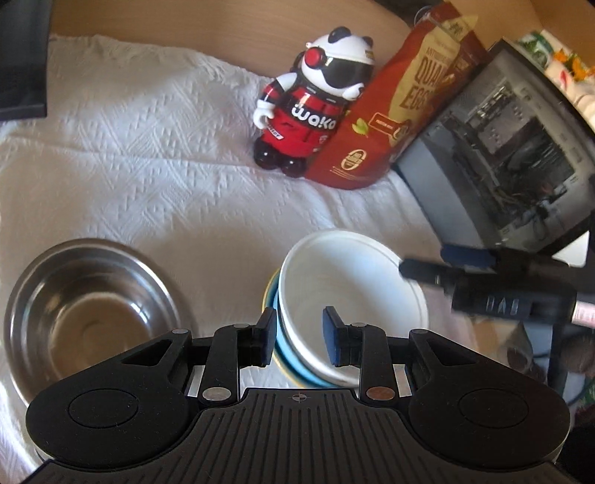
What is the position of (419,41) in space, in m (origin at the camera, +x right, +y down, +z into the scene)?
(0.141, -0.237, 0.235)

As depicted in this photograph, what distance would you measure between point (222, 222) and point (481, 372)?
320mm

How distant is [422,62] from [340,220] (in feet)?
0.880

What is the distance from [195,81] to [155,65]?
68mm

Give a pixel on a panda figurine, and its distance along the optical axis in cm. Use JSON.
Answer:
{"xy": [316, 100], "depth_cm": 31.8}

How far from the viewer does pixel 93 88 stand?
248 mm

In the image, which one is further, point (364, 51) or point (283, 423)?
point (364, 51)

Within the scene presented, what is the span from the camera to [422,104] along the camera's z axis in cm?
33.7

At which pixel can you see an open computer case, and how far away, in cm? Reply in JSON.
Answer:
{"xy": [513, 156], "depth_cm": 37.3}

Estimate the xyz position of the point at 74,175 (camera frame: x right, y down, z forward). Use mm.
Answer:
(-262, -83, 241)

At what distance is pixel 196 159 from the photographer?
35.1cm

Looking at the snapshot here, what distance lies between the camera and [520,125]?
34.0cm

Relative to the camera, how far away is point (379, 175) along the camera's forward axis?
491 mm

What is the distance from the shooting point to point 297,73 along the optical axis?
12.16 inches

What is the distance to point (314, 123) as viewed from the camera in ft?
1.118

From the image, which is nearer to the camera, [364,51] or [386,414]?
[386,414]

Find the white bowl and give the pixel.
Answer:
(353, 293)

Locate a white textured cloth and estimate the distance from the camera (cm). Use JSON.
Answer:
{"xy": [148, 156], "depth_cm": 30.6}

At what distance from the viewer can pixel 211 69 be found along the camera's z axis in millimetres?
340

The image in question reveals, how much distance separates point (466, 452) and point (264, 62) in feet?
1.597

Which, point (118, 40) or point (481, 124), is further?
point (481, 124)
